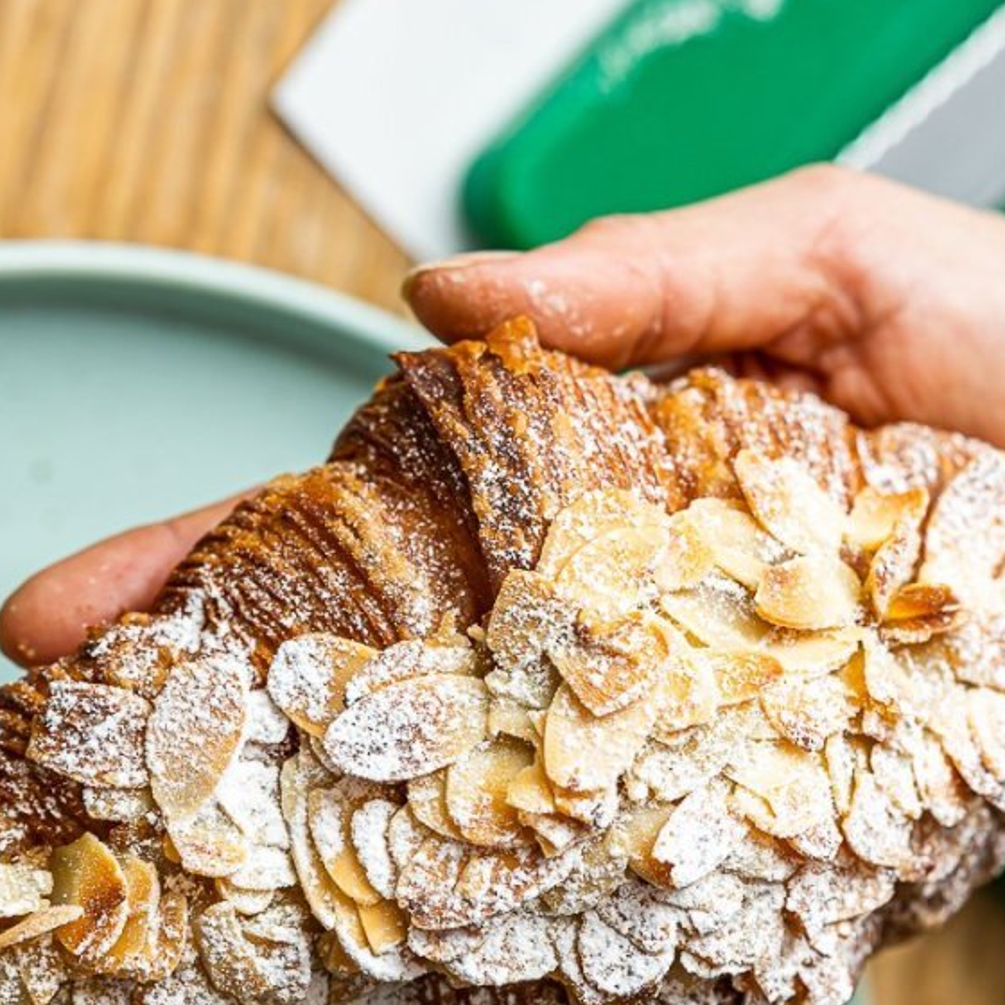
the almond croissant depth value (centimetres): 34
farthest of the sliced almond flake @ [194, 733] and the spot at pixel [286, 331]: spot at pixel [286, 331]
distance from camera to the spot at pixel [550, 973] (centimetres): 35
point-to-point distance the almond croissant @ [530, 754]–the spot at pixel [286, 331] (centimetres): 13
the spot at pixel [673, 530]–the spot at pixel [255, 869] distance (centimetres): 6
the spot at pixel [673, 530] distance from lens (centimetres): 35
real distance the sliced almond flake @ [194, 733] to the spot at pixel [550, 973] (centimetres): 5
